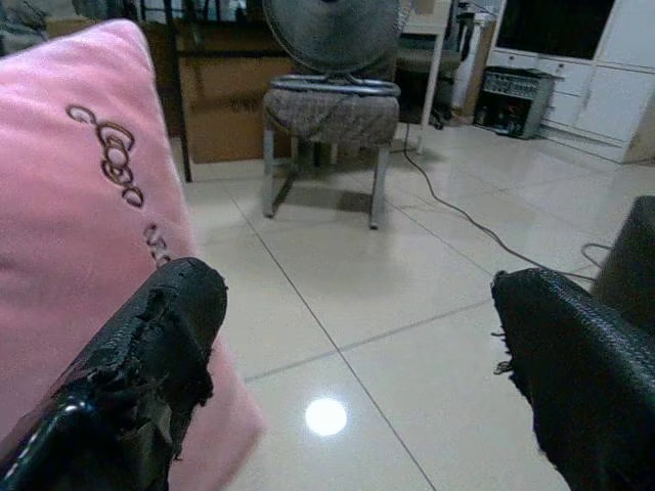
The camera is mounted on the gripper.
[request] Compute the depth of the surface at (528, 255) in camera coordinates.
[reply] 1.29m
[request] I'm wondering how far the surface at (289, 27) is from the surface at (343, 100).
[reply] 0.31m
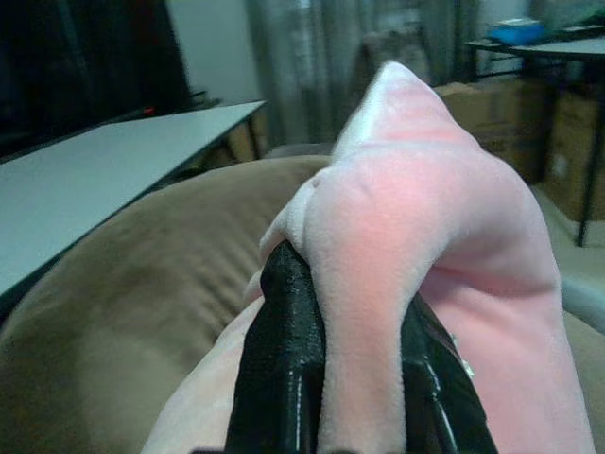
[request] Compute the depth of the surface at (377, 163) in camera coordinates.
[reply] 0.07m
[request] I'm wondering how far the surface at (400, 130) is from the surface at (159, 356).
[reply] 0.42m
